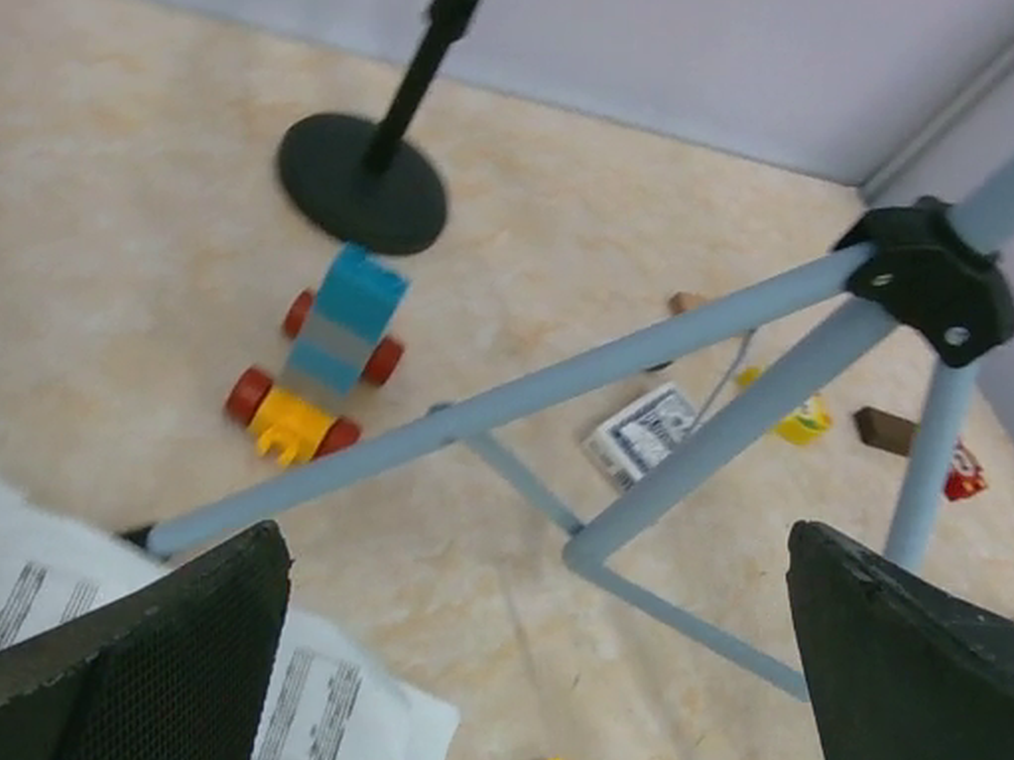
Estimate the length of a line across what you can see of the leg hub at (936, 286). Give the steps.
Real size ≈ 6.0 cm
Edge pixels: (864, 214), (996, 346)
Size in the image = sqrt((996 - 864)^2 + (346 - 214)^2) = 187 px
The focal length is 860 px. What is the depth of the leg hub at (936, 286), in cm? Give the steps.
Depth = focal length * real size / size in the image = 860 * 6.0 / 187 = 27.6 cm
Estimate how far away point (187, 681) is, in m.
0.104
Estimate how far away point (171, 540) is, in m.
0.334
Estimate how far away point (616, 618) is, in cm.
46.8
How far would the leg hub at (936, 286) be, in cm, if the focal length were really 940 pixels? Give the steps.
Depth = focal length * real size / size in the image = 940 * 6.0 / 187 = 30.2 cm
